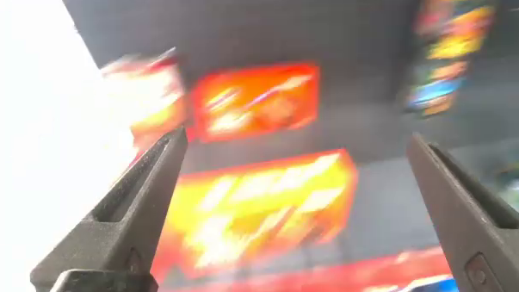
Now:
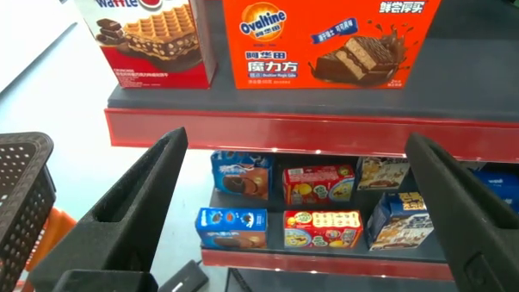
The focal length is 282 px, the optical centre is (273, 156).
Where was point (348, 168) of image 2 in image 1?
hidden
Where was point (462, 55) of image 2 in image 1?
[382, 182]
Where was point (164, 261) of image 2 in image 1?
out of view
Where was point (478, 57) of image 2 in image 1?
[395, 181]
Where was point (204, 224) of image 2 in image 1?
out of view
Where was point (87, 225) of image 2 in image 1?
on the gripper
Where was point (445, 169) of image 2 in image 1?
on the gripper
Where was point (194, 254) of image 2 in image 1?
out of view
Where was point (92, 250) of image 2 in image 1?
on the gripper
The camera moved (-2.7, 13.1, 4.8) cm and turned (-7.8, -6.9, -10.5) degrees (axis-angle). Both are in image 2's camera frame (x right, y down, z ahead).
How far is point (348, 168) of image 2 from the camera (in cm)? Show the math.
Same point in image 1: hidden, so can't triangulate
Estimated depth ≈ 58.4 cm
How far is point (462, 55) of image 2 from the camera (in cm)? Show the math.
Same point in image 1: (382, 182)
Lens distortion: small
With the camera's turn undone = (382, 182) rotated by (7.8, 6.9, 10.5) degrees = (418, 168)
Parallax in y = 168 - 55 = 113 px
Pixels from centre = 168 - 156 = 12 px
Depth = (focal length * move down - pixels from centre * move ahead) / parallax = (282 * 13.1 - 12 * 4.8) / 113 = (3694.2 - 57.6) / 113 = 3636.6 / 113 = 32.2 cm
